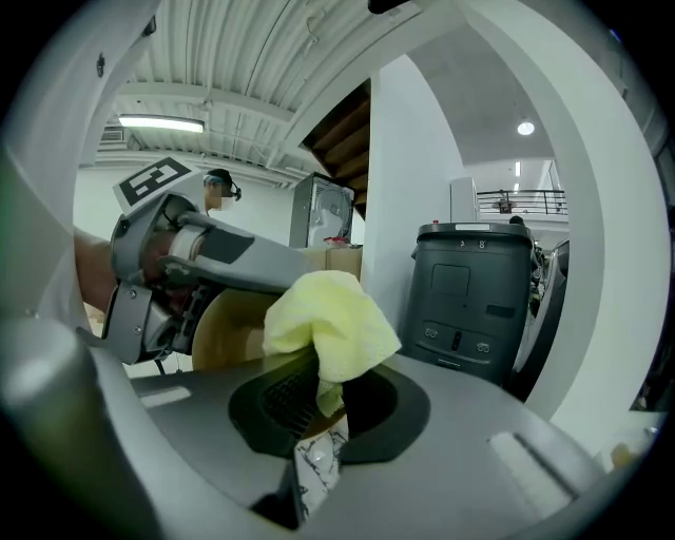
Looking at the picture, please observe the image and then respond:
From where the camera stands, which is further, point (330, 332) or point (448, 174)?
point (448, 174)

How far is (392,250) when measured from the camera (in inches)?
34.31

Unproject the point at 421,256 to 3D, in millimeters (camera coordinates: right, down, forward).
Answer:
(405, -51, 714)

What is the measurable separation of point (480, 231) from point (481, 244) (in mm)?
56

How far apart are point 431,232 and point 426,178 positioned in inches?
32.37

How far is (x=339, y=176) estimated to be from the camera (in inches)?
88.06

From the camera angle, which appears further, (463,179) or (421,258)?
(463,179)

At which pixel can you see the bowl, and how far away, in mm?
(226,329), 101 mm

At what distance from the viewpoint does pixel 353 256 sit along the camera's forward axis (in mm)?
854

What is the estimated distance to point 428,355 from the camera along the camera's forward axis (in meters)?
0.614

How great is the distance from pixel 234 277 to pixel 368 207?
0.851 meters

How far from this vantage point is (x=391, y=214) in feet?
2.751

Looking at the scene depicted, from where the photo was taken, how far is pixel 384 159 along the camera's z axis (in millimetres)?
776

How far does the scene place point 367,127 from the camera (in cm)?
141.6

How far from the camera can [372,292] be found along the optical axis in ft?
2.643

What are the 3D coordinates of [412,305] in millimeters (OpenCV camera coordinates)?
(381, 191, 747)

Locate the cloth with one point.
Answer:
(329, 323)

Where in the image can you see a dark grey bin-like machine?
(470, 291)

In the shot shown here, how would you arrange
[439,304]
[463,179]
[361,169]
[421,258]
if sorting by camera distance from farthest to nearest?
[361,169] → [463,179] → [421,258] → [439,304]

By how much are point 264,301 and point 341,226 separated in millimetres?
1663
